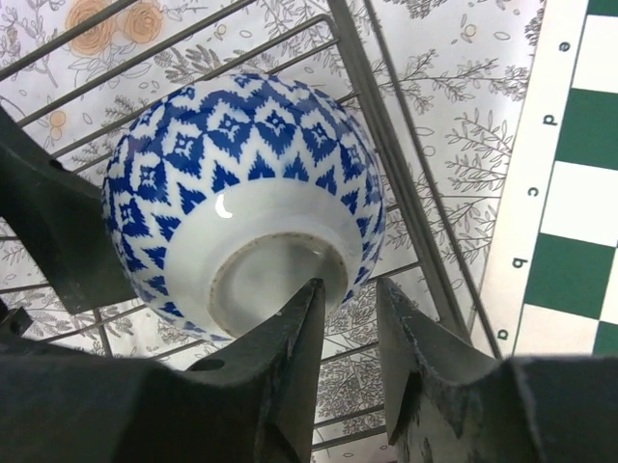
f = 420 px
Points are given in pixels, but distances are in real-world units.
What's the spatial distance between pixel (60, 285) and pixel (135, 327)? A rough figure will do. 9 centimetres
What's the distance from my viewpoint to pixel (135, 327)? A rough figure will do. 28 centimetres
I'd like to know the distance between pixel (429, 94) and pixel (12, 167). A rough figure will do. 19 centimetres
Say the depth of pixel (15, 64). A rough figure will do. 31 centimetres
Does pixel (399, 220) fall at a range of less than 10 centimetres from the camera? no
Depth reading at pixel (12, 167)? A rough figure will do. 17 centimetres
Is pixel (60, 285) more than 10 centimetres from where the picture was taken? yes
